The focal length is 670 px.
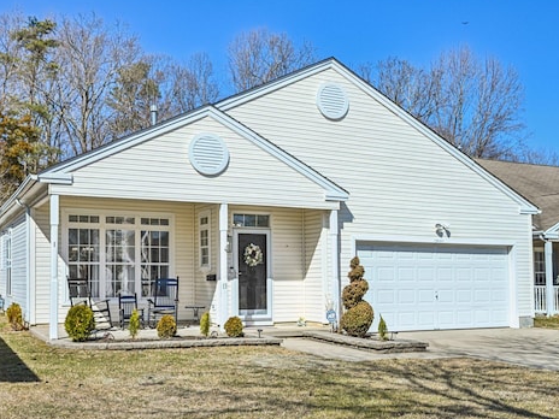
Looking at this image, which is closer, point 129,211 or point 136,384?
point 136,384

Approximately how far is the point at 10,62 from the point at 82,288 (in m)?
20.4

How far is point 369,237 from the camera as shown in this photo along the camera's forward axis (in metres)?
15.6

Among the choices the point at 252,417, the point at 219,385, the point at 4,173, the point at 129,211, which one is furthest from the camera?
the point at 4,173

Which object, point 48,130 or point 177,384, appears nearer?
point 177,384

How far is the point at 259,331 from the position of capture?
1319 cm

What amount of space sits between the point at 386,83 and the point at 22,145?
1971 cm

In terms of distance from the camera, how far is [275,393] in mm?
7633

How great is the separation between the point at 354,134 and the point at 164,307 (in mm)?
6139

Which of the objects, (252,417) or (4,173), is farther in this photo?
(4,173)

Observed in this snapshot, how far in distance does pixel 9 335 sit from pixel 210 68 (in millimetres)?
25635

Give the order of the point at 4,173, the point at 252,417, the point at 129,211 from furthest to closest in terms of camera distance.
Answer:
the point at 4,173 > the point at 129,211 > the point at 252,417

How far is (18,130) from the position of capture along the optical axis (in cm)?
2797

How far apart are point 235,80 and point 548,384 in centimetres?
2869

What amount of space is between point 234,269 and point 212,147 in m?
2.62

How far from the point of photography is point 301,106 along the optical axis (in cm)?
1585

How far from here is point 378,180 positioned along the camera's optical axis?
52.9ft

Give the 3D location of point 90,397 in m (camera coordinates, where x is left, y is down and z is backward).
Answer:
(2.03, 2.03, -7.22)

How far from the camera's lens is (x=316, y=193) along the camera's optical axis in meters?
14.4

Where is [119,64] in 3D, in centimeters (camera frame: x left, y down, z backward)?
(794, -722, -3357)

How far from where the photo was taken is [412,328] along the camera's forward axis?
625 inches

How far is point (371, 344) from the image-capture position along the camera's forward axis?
11865 millimetres

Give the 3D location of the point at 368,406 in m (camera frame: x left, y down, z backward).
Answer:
(-0.92, 2.05, -6.97)
